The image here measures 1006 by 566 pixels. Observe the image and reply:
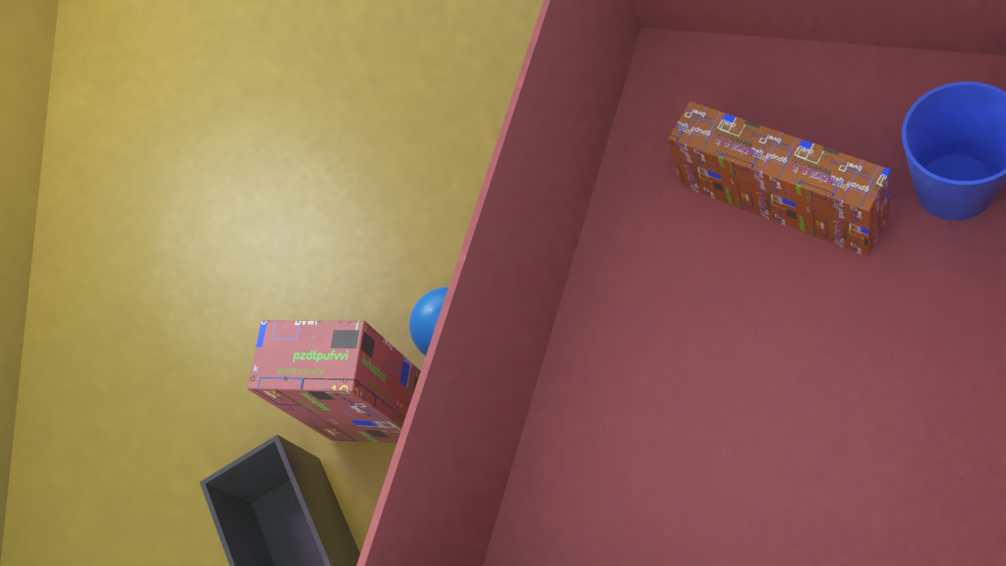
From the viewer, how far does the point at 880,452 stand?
83.3 cm

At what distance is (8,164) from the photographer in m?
1.160

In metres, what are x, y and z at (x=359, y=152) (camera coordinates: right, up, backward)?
(-0.145, 0.132, -1.094)

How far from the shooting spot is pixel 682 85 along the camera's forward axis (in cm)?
101.2

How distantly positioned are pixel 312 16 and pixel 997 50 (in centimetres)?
69.0

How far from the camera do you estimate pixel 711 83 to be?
100.4cm

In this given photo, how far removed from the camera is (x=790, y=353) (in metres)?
0.884

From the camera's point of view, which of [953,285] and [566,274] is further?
[566,274]

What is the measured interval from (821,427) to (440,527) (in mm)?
311

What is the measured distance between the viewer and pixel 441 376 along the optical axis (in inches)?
29.49

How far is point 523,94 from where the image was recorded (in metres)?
0.802

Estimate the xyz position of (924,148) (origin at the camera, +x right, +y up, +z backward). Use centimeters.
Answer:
(34.7, 11.1, -88.8)

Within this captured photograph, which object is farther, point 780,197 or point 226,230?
point 226,230

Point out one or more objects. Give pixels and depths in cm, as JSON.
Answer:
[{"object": "box", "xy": [334, 378], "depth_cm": 82.0}]

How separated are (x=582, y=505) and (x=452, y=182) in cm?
34.3

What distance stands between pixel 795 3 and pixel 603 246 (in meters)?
0.271

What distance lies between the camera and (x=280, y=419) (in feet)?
3.279
